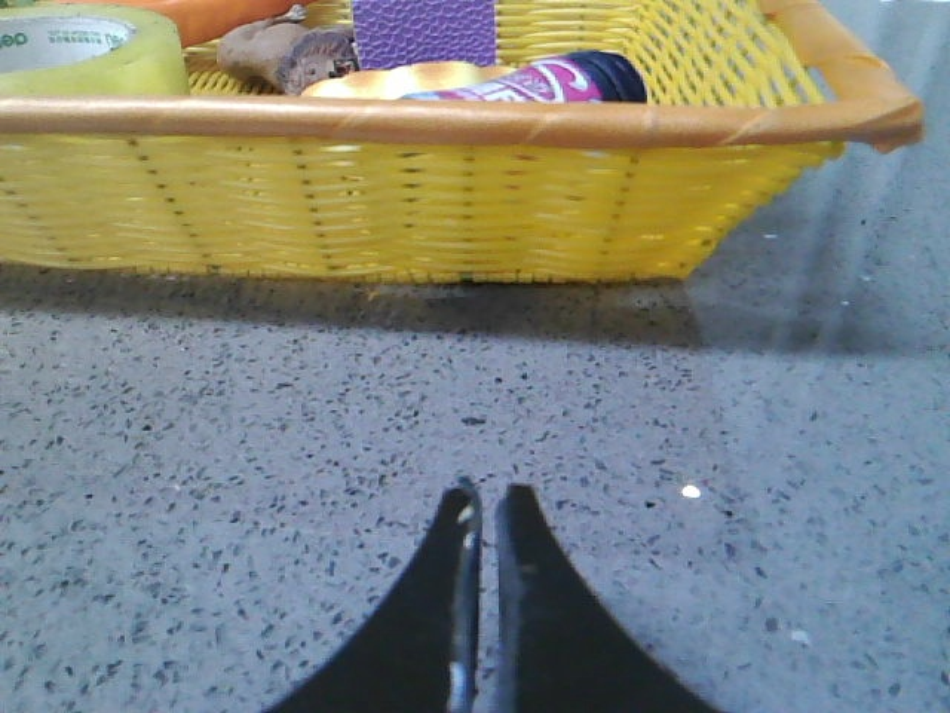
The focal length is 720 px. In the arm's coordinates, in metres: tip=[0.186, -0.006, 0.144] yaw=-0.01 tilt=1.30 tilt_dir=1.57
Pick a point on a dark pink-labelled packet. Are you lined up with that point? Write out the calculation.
Dark pink-labelled packet: pixel (549, 77)
Where the gripper would land if it went straight down: (492, 669)
Gap right in the picture ≈ 0.025 m
Gap up in the picture ≈ 0.161 m
Picture right, in the arm's axes = (cos(yaw), sin(yaw)) = (cos(-0.01), sin(-0.01)) = (1.000, -0.010)
Picture up, in the arm's axes = (-sin(yaw), cos(yaw)) = (0.010, 1.000)
Move = gap right × picture right + gap up × picture up = 0.025 × (1.000, -0.010) + 0.161 × (0.010, 1.000) = (0.027, 0.161) m
Goal = tip + move = (0.186, -0.006) + (0.027, 0.161) = (0.213, 0.155) m
Length of the move = √(0.027² + 0.161²) = 0.163 m
Lined up (within 0.02 m)? 0.163 ≥ 0.02, so no
